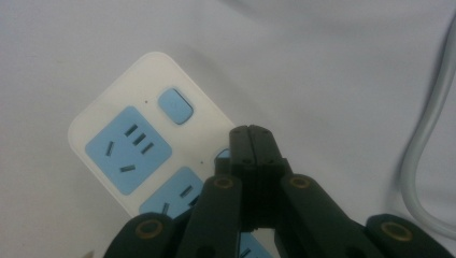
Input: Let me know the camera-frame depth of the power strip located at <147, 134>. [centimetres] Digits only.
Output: 12
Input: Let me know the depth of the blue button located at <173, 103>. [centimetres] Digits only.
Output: 12
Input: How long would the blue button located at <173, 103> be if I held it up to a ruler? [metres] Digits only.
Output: 0.02
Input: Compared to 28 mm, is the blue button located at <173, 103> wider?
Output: No
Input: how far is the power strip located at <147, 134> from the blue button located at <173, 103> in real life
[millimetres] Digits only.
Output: 21
